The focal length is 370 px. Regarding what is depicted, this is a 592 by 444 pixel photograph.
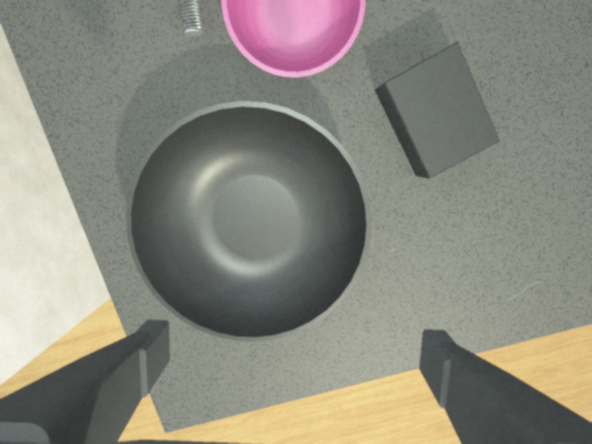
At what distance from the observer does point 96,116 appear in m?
0.248

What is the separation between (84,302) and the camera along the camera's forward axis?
0.735 metres

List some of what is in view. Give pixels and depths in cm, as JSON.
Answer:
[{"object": "bowl", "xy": [248, 221], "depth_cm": 25.8}, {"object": "box", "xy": [437, 113], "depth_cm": 22.2}]

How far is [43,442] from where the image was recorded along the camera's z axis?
68 millimetres

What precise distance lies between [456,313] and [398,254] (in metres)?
0.065

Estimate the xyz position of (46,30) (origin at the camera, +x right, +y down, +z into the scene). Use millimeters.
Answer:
(-162, -124, 238)

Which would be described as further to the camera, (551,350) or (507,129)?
(551,350)

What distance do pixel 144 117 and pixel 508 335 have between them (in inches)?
12.22

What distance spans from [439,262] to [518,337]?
8.8 cm

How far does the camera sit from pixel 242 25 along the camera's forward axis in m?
0.227

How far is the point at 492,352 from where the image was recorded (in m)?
1.213

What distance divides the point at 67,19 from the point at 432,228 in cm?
28.3

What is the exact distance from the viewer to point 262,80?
0.802 ft

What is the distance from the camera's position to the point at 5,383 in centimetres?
122.4

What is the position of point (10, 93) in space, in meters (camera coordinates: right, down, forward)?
(-0.540, -0.243, 0.692)

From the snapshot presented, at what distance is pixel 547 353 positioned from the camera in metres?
1.215
